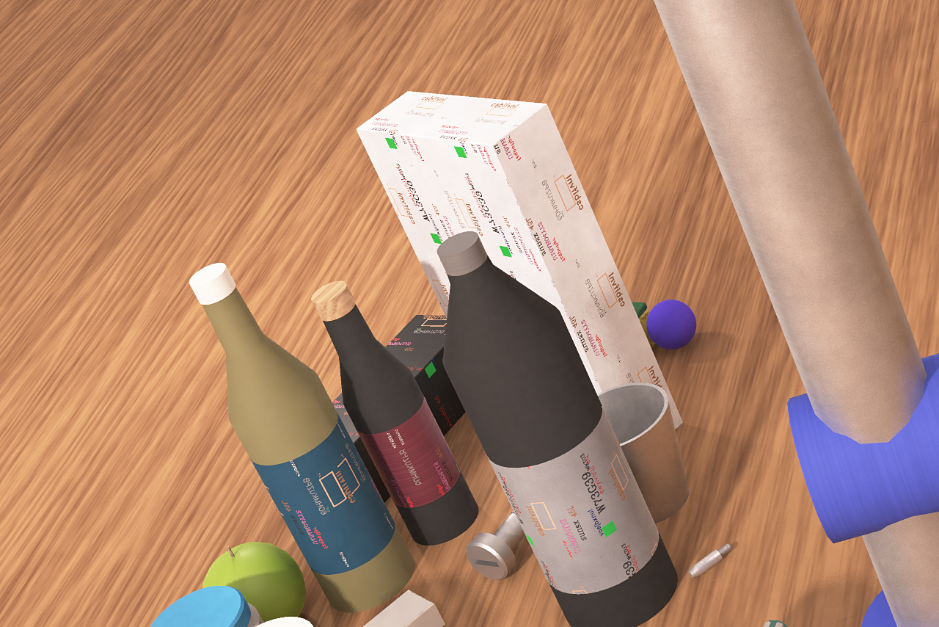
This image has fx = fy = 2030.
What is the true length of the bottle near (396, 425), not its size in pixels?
0.24m
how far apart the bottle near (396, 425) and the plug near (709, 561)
0.28m
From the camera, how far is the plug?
1.47m
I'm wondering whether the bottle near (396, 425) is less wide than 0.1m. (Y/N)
Y
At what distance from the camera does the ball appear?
1.73m
